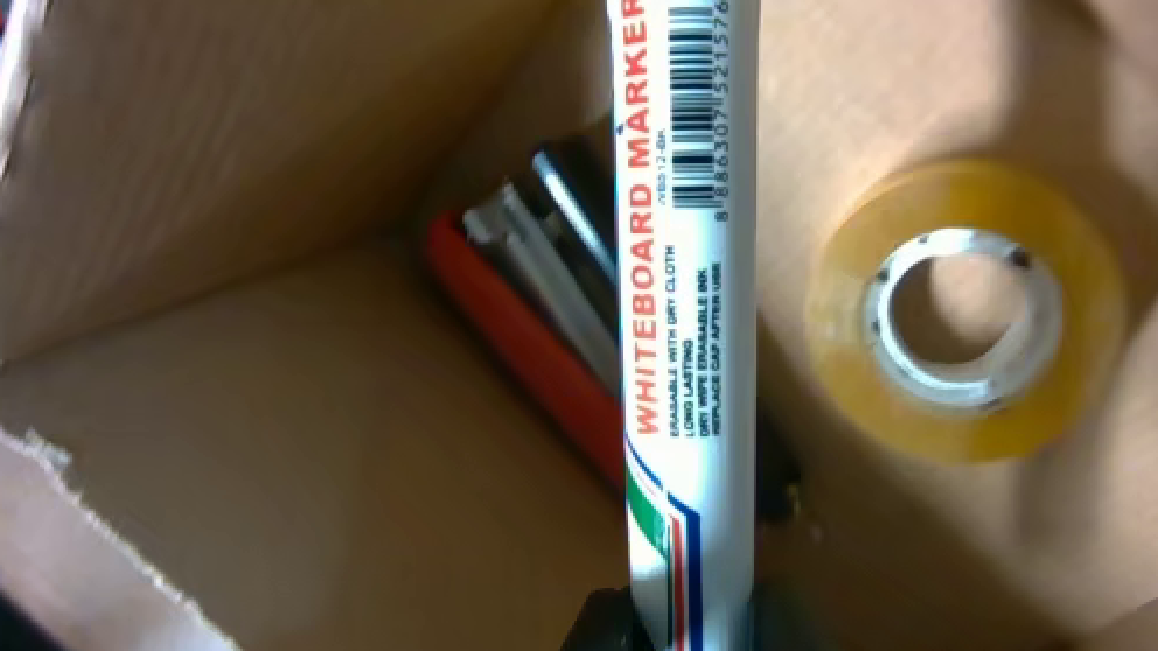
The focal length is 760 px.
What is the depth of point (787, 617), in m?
0.08
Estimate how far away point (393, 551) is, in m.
0.13
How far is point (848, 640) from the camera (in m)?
0.19
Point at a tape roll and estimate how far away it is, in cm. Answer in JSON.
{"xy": [972, 411], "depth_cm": 14.5}
